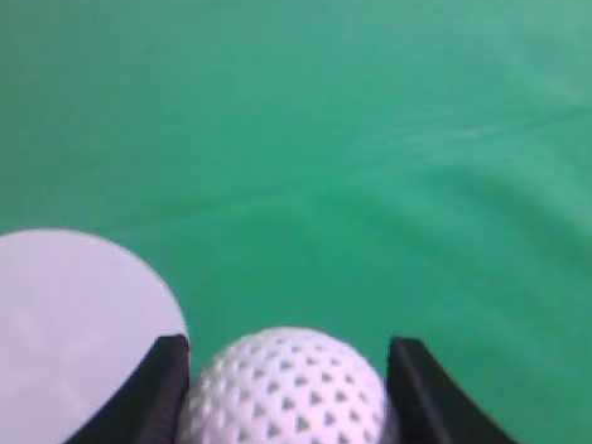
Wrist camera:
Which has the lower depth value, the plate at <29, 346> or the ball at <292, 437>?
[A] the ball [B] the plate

[A]

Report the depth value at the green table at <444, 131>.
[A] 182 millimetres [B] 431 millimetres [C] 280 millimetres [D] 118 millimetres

[C]

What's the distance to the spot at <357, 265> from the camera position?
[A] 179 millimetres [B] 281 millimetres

[B]

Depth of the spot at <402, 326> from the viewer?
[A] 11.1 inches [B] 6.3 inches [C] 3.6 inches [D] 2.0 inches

[A]

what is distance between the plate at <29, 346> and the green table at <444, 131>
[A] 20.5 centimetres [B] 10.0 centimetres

[A]

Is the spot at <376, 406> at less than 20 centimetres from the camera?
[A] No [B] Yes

[B]

